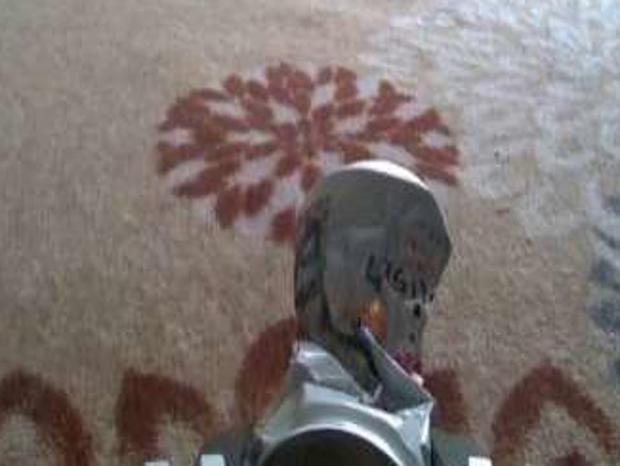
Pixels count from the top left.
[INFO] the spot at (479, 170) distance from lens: 15.8 inches.
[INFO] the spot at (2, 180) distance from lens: 14.7 inches.
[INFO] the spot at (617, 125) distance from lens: 18.0 inches.
